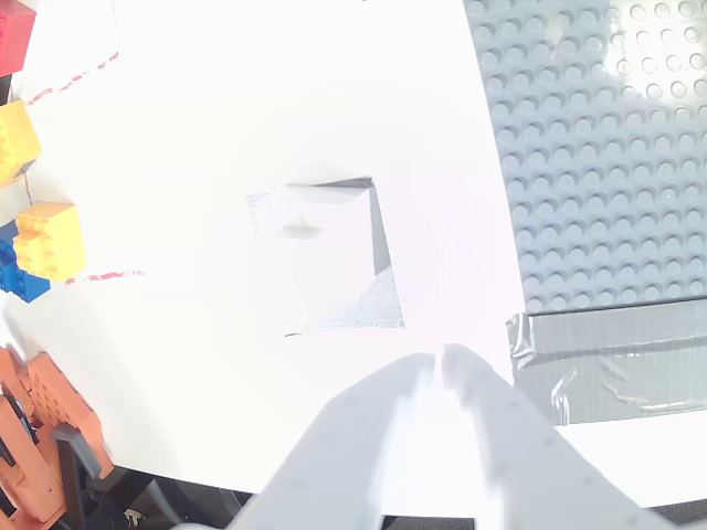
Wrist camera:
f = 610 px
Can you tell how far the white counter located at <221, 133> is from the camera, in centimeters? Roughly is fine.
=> 21
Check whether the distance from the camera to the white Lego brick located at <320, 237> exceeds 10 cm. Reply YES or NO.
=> YES
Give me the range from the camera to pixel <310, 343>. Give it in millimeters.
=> 233
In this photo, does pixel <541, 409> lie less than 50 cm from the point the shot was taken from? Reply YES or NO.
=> YES
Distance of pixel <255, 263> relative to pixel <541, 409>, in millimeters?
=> 121
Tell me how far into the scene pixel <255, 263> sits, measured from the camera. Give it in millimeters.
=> 228
